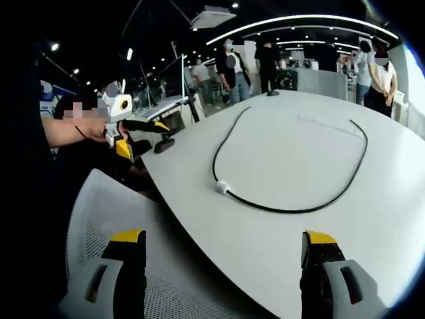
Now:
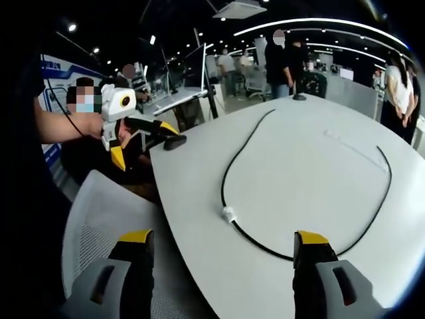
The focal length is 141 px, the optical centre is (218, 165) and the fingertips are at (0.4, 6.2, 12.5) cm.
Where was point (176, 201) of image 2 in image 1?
[174, 188]
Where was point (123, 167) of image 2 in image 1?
[128, 155]
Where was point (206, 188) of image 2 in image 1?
[199, 172]
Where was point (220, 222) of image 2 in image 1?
[216, 195]
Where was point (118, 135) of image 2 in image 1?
[120, 132]
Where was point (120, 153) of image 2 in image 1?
[125, 144]
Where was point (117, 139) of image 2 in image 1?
[120, 135]
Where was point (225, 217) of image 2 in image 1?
[220, 190]
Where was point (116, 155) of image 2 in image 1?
[122, 146]
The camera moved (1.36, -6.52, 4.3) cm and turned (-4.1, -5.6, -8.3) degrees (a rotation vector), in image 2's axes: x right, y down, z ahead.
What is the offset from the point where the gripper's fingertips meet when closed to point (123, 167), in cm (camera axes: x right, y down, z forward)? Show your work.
Match in image 1: (128, 155)
Lens distortion: too large to triangulate
Estimated depth ≈ 19.8 cm
Right of the camera ≈ -16.1 cm
Down from the camera ≈ 0.3 cm
Offset = (right, down, depth) − fingertips = (-16.1, 0.3, 19.8) − (0.4, 6.2, 12.5) = (-16.5, -5.9, 7.3) cm
Between the fingers? no
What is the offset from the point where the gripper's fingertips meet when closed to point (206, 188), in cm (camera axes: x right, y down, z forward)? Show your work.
Match in image 1: (199, 172)
Lens distortion: small
Without the rotation = (199, 172) rotated by (4.1, 5.6, 8.3) degrees = (213, 160)
Disparity in y = 160 − 188 = -28 px
Pixels from centre = 160 − 165 = -5 px
Depth = (focal length × move down − pixels from centre × move ahead) ÷ disparity = (141 × (-6.52) − (-5) × 4.3) ÷ (-28) = (-919.32 − (-21.5)) ÷ (-28) = -897.82 ÷ (-28) = 32.1 cm
Right of the camera ≈ -2.9 cm
Down from the camera ≈ 5.4 cm
Offset = (right, down, depth) − fingertips = (-2.9, 5.4, 32.1) − (0.4, 6.2, 12.5) = (-3.3, -0.8, 19.6) cm
Between the fingers? no
